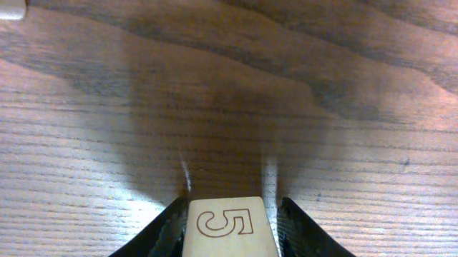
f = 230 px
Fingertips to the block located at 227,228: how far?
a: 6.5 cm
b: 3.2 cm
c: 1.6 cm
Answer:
c: 1.6 cm
